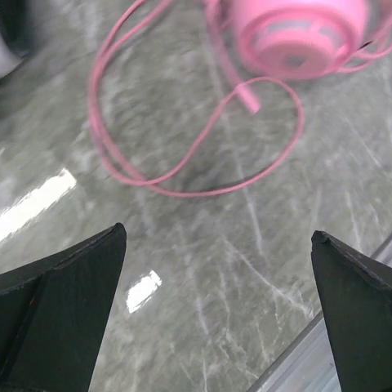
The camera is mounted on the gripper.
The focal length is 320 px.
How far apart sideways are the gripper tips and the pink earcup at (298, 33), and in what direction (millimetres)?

That's 49 millimetres to the right.

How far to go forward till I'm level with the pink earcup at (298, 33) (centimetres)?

14.2 centimetres more.

